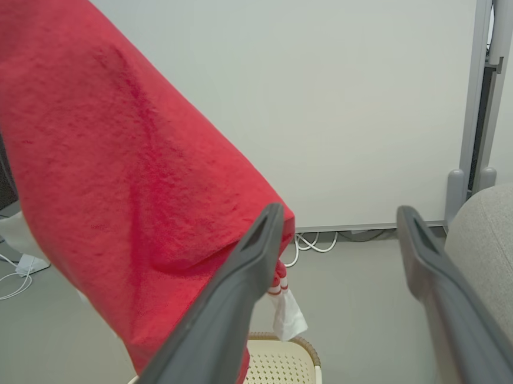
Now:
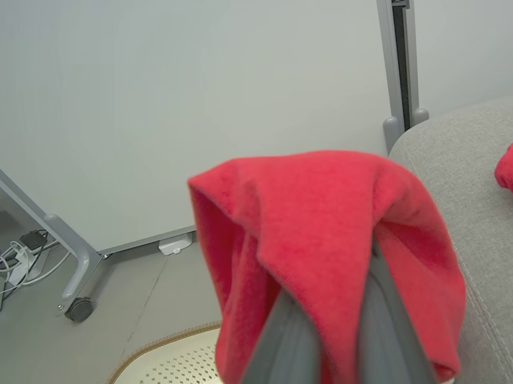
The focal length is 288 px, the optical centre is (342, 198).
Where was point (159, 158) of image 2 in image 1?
hidden
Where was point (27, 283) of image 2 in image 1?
hidden
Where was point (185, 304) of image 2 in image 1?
hidden
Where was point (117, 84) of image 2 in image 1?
[219, 92]
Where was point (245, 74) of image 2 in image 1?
[333, 105]
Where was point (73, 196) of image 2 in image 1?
hidden
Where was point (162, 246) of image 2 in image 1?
hidden
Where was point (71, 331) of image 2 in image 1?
hidden
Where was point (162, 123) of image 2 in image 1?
[247, 134]
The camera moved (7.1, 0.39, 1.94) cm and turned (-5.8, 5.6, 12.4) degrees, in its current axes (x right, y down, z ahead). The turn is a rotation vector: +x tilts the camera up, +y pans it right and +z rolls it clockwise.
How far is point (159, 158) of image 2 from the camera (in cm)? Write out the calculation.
Same point in image 1: hidden, so can't triangulate
Depth ≈ 69.6 cm
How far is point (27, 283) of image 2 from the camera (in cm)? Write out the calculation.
Same point in image 1: hidden, so can't triangulate
Depth ≈ 93.0 cm
